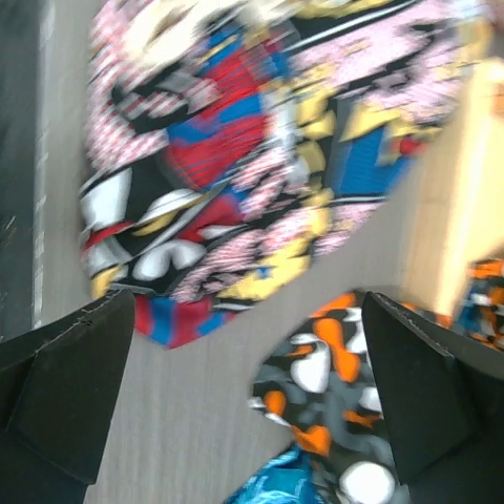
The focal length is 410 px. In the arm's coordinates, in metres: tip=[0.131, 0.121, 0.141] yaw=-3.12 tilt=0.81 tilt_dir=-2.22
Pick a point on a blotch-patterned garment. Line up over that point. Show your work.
Blotch-patterned garment: at (243, 160)
Going straight down, the gripper lands at: (144, 238)
Gap right in the image ~ 0.068 m
Gap up in the image ~ 0.043 m
Image right, in the arm's axes = (cos(yaw), sin(yaw)) = (cos(-3.12), sin(-3.12)) = (-1.000, -0.022)
Image up, in the arm's axes = (-sin(yaw), cos(yaw)) = (0.022, -1.000)
Move = gap right * image right + gap up * image up = 0.068 * (-1.000, -0.022) + 0.043 * (0.022, -1.000) = (-0.067, -0.044) m
Target = tip + move = (0.131, 0.121) + (-0.067, -0.044) = (0.064, 0.077) m
Length of the move = sqrt((-0.067)**2 + (-0.044)**2) = 0.080 m
Lined up to begin with (within 0.02 m)? 0.080 >= 0.02, so no
